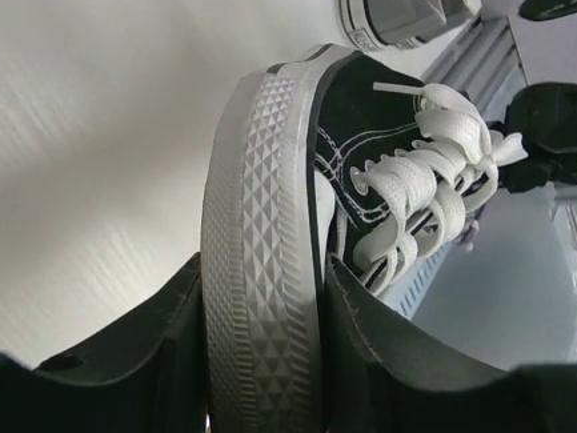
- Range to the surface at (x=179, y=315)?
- 9.8 centimeters
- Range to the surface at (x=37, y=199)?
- 25.4 centimeters
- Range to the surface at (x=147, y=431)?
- 7.1 centimeters
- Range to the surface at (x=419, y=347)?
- 8.3 centimeters
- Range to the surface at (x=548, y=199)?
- 85.0 centimeters
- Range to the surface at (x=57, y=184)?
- 26.1 centimeters
